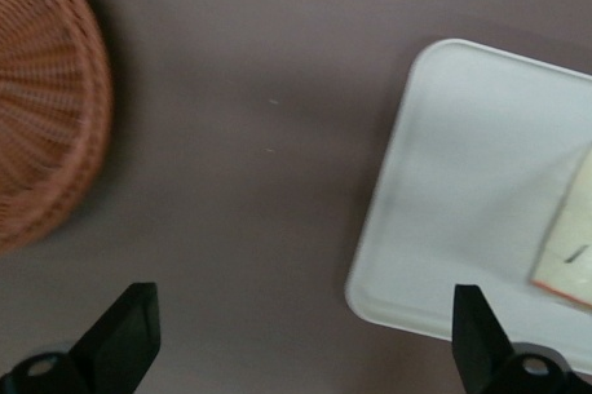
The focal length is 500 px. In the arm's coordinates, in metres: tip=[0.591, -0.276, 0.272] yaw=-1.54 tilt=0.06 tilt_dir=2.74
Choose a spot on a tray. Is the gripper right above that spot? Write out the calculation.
Tray: at (475, 163)
Where the gripper would land: (338, 123)
Gap right in the picture ~ 0.115 m
Gap up in the picture ~ -0.037 m
Picture right, in the arm's axes = (cos(yaw), sin(yaw)) = (cos(-1.54), sin(-1.54)) = (0.031, -1.000)
Picture up, in the arm's axes = (-sin(yaw), cos(yaw)) = (1.000, 0.031)
Move = gap right * picture right + gap up * picture up = 0.115 * (0.031, -1.000) + (-0.037) * (1.000, 0.031) = (-0.033, -0.116) m
Target = tip + move = (0.591, -0.276) + (-0.033, -0.116) = (0.558, -0.392) m
Distance to move = sqrt((-0.033)**2 + (-0.116)**2) = 0.121 m
Lined up (within 0.02 m)? 0.121 >= 0.02, so no
